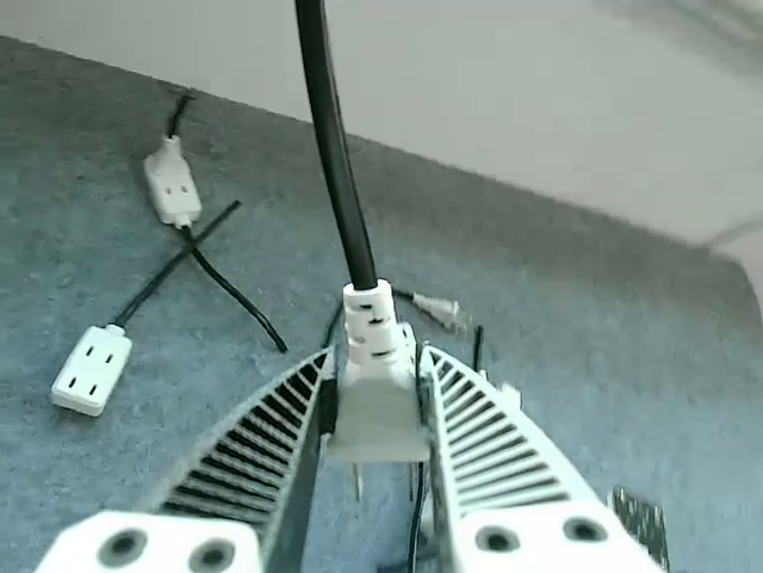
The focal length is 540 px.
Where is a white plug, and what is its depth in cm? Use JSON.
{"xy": [88, 376], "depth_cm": 32.2}
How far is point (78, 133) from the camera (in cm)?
41.5
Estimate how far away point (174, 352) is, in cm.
36.9
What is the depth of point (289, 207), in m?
0.463
